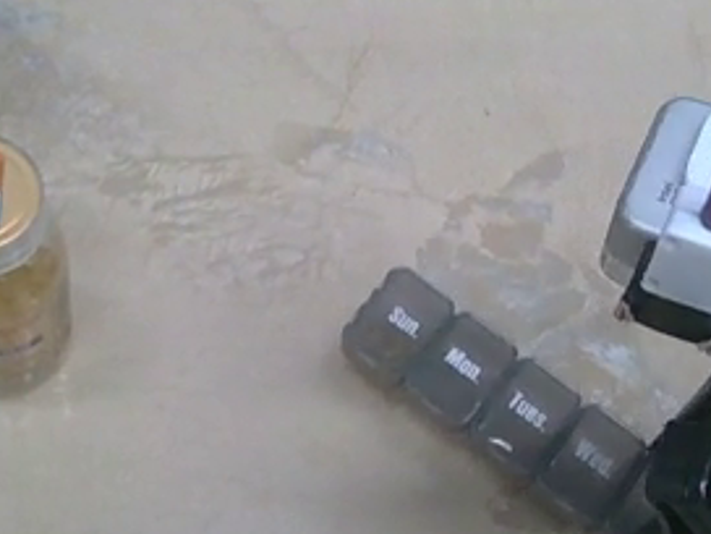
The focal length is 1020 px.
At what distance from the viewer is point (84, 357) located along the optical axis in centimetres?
37.0

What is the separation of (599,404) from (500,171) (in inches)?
4.34

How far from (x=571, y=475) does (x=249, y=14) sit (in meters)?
0.241

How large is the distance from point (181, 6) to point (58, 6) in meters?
0.051

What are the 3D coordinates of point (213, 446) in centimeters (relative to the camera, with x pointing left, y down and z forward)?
(5.2, 6.5, 36.4)

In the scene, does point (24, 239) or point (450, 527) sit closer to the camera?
point (24, 239)

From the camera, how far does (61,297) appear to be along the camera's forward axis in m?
0.331

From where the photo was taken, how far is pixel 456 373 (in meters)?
0.375

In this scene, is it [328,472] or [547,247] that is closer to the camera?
[328,472]

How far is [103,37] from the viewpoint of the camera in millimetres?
438

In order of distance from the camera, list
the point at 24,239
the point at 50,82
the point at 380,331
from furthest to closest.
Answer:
the point at 50,82, the point at 380,331, the point at 24,239

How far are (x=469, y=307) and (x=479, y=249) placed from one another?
0.028 metres

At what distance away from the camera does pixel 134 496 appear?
13.75 inches

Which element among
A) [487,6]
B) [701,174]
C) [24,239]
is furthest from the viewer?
[487,6]

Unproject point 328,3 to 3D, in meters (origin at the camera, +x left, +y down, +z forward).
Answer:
(0.013, -0.115, 0.473)

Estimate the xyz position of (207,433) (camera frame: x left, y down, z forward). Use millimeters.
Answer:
(54, 61, 366)

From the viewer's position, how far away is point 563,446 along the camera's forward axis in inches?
14.56

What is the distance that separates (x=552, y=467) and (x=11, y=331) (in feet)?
0.633

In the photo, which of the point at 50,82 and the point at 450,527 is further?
the point at 50,82

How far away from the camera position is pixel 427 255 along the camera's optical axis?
0.423m

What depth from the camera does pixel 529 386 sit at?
0.378 metres

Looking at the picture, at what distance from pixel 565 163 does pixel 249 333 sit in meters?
0.167

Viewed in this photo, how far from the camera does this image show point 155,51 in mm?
440
